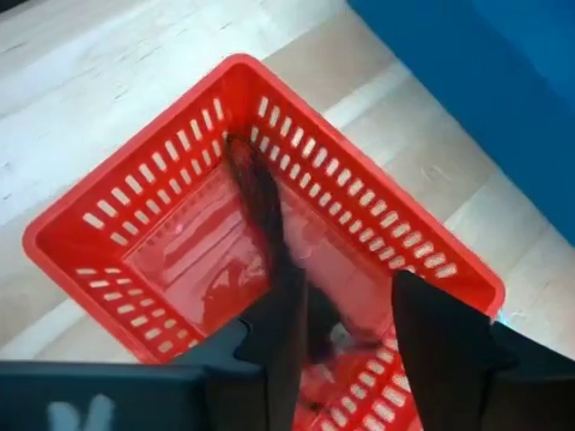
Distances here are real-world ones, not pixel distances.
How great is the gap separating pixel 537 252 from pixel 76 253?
24.5 cm

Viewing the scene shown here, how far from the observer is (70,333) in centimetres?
17.6

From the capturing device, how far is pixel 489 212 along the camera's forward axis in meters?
0.228

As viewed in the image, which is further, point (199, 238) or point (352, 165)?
point (199, 238)

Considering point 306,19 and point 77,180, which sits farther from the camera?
point 306,19

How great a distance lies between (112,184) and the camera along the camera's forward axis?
0.491 feet

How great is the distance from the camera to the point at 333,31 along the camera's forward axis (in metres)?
0.241

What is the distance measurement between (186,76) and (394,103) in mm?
123

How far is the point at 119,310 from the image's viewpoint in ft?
0.469

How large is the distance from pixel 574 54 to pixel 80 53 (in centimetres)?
32.3

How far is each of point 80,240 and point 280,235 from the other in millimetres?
91

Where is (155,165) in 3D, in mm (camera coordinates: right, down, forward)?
(-55, -21, 164)

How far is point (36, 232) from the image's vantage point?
0.133m

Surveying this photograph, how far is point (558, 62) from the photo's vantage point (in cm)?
26.5

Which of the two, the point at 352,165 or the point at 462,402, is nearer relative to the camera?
the point at 462,402

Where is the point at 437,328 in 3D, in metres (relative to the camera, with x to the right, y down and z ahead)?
(0.029, 0.022, 0.072)

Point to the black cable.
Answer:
(258, 204)

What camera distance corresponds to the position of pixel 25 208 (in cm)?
18.7
